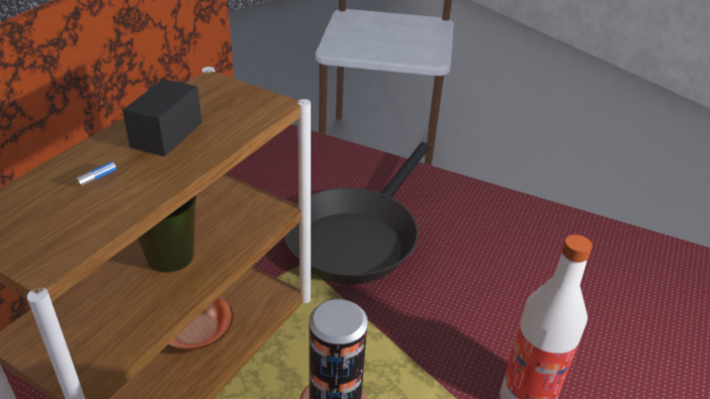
does the camera sit more than 50 inches from the battery at (95, 174)
(1) Yes (2) No
-> 2
does the camera sit more than 70 inches from the box at (163, 116)
(1) Yes (2) No
-> 2
does the camera sit more than 30 inches from the pan at (360, 230)
(1) No (2) Yes
-> 2
does the camera sit more than 50 inches from the spot at (156, 391)
(1) Yes (2) No
-> 2
does the camera sit more than 110 inches from the spot at (368, 220)
(1) Yes (2) No
-> 2
does the camera sit more than 80 inches from the bottle at (547, 337)
(1) No (2) Yes
-> 1
So how far away from us is the spot at (299, 358) in this picture?
(1) 19.8 inches (2) 39.3 inches (3) 10.0 inches (4) 78.1 inches
-> 2
